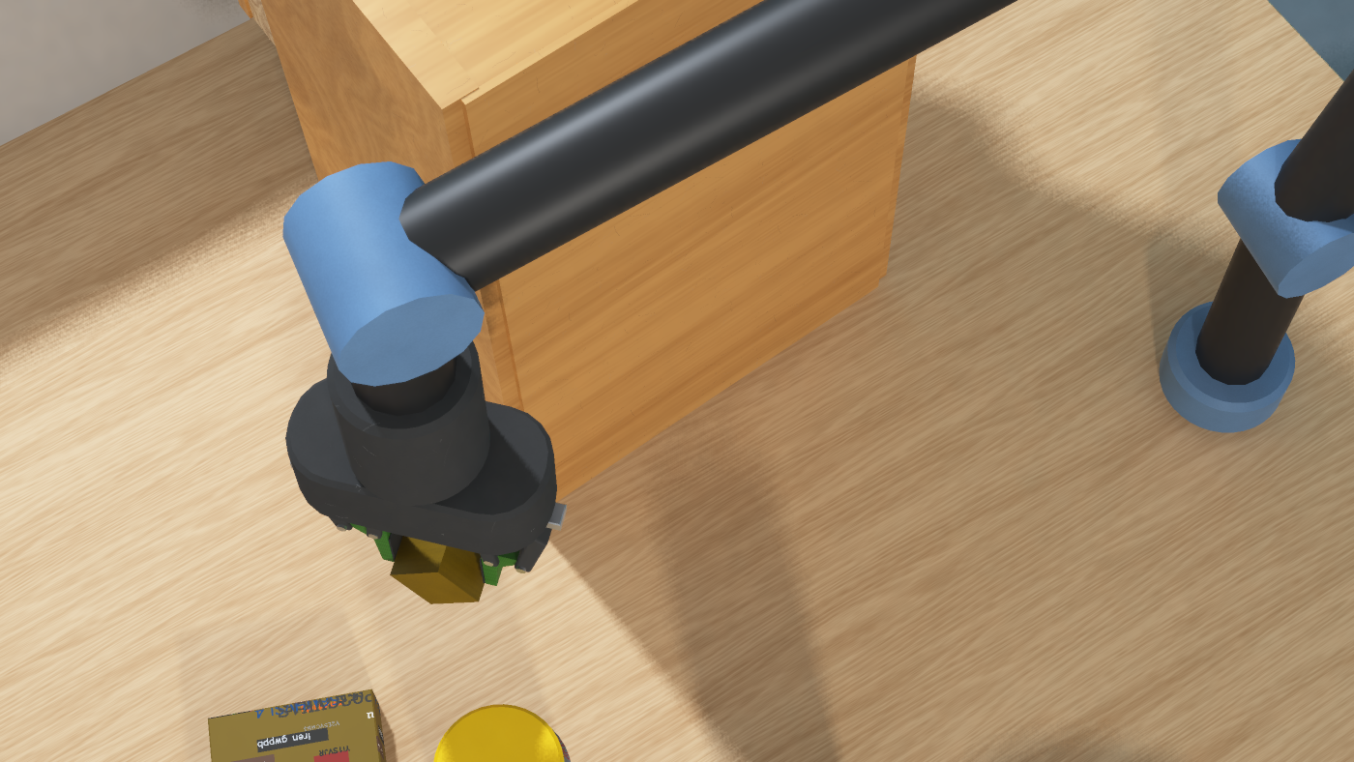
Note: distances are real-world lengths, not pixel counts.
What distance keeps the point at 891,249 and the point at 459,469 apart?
1.635 ft

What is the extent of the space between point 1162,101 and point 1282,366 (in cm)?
21.2

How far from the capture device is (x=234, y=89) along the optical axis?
1355mm

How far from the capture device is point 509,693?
1174mm

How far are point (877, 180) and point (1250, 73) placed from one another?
12.71 inches

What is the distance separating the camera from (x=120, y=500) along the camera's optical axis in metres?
1.230

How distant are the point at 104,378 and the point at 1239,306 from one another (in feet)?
2.139

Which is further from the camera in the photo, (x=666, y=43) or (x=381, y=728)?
(x=381, y=728)

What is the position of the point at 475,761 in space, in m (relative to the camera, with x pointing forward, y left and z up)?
(1.015, 0.096, -0.181)

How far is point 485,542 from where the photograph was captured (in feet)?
2.933

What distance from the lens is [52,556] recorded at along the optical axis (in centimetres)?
121.5

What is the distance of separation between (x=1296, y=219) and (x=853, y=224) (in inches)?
9.67

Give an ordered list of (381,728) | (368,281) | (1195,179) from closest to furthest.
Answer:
(368,281)
(381,728)
(1195,179)

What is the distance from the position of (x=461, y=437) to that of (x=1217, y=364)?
52.8 centimetres

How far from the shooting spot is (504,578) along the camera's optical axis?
1204 mm

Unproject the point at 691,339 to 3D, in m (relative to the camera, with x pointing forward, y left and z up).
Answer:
(1.169, -0.008, 0.022)

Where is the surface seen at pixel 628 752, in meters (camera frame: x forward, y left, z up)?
(1.158, 0.026, -0.201)

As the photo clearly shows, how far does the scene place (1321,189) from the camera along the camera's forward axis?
1038 mm

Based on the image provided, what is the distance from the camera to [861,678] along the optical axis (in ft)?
3.851

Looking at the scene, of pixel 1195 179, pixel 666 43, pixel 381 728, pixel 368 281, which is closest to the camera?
pixel 368 281

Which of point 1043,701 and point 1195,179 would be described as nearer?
point 1043,701

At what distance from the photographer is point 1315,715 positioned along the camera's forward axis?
3.804ft
